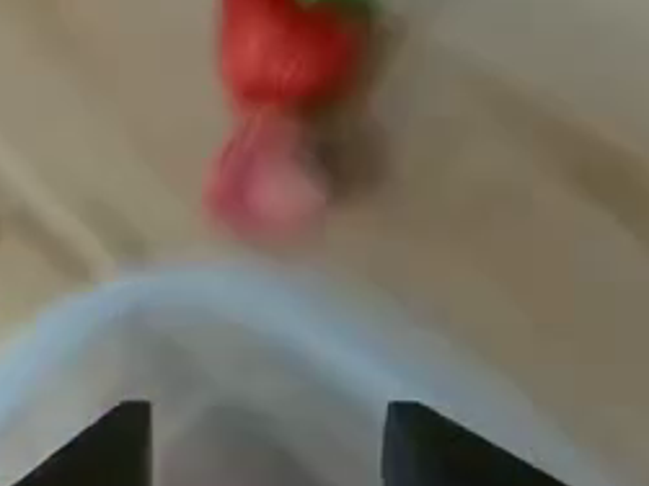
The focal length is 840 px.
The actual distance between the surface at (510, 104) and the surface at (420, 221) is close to 3.0 centimetres.
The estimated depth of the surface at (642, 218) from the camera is 18.0 centimetres.
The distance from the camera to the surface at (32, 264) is 21.4 centimetres.
